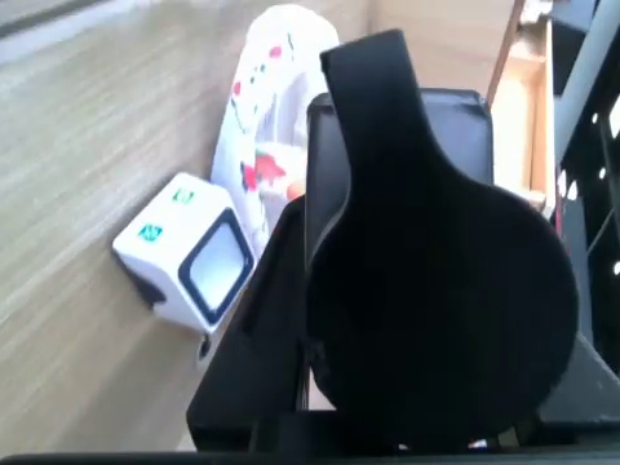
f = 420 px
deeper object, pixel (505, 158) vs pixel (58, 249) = pixel (505, 158)
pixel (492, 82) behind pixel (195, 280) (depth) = 15.5 inches
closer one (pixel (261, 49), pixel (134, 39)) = pixel (134, 39)
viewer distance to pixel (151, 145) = 14.0 inches
